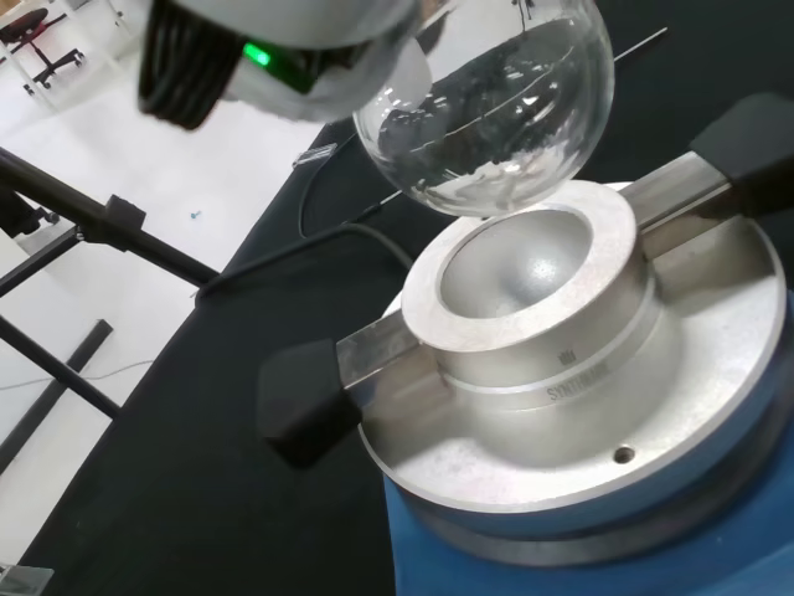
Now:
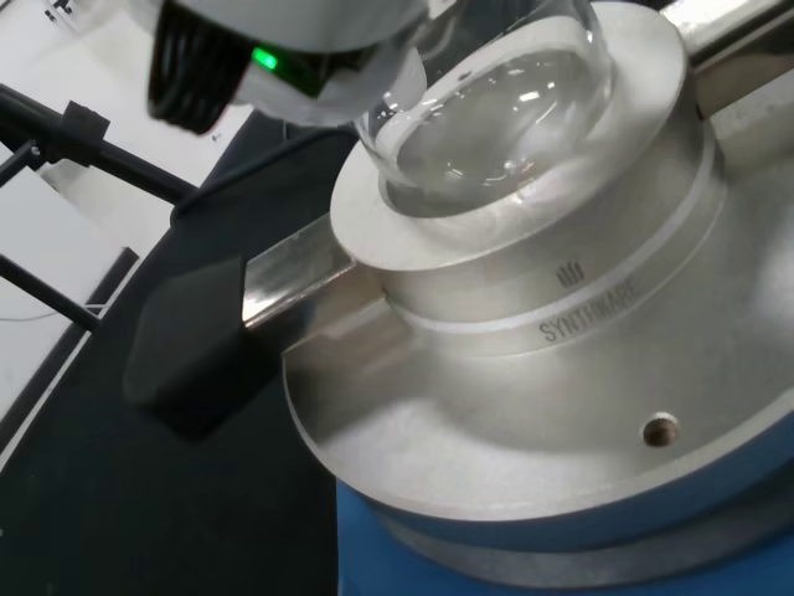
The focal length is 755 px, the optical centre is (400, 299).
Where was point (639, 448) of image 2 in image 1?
[611, 465]
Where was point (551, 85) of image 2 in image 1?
[553, 237]
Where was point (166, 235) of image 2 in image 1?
[193, 313]
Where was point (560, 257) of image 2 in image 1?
[561, 346]
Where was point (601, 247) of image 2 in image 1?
[586, 341]
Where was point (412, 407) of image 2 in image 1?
[460, 443]
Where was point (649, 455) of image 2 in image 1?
[618, 468]
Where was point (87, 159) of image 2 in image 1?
[125, 245]
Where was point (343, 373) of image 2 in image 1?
[405, 421]
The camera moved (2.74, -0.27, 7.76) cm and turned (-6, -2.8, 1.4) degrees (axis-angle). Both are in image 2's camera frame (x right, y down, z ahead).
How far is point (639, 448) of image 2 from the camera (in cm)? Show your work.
In image 1: (611, 465)
Lens distortion: small
Without the rotation = (611, 465) rotated by (6, 2.8, -1.4) degrees = (650, 380)
Disparity in y = 380 − 448 = -68 px
Pixels from centre = 380 − 299 = 81 px
Depth = (focal length × move down − pixels from centre × move ahead) / disparity = (755 × (-0.27) − 81 × 7.76) / (-68) = (-203.85 − 628.56) / (-68) = -832.41 / (-68) = 12.2 cm
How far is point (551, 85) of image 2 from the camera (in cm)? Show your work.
In image 1: (553, 237)
Lens distortion: small
Without the rotation = (553, 237) rotated by (6, 2.8, -1.4) degrees = (592, 151)
Disparity in y = 151 − 85 = 66 px
Pixels from centre = 151 − 299 = -148 px
Depth = (focal length × move down − pixels from centre × move ahead) / disparity = (755 × (-0.27) − (-148) × 7.76) / 66 = (-203.85 − (-1148.48)) / 66 = 944.63 / 66 = 14.3 cm
